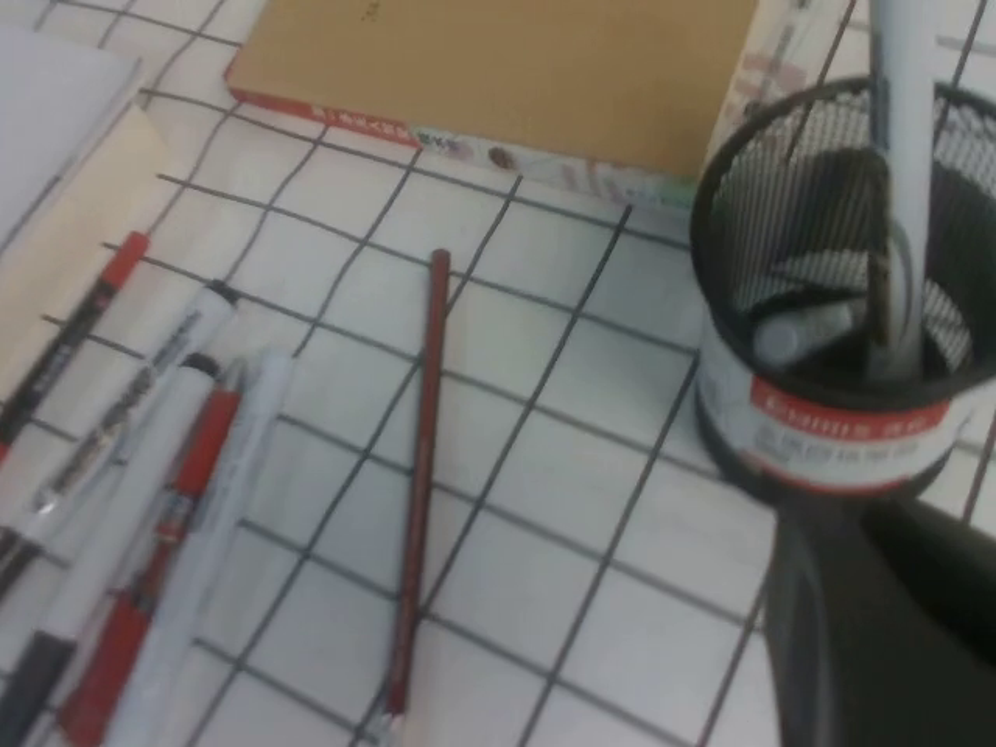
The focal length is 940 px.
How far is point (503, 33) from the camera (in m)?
0.40
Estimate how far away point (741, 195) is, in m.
0.27
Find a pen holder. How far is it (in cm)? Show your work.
Location: (786, 217)
Edge pixels: (843, 81), (843, 495)
Size in the image = 495 - 81 = 414 px
True size ≈ 11.6 cm
Distance from the camera = focal length · true size / size in the image = 940 · 11.6 / 414 = 26.3 cm
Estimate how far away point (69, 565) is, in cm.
34.0
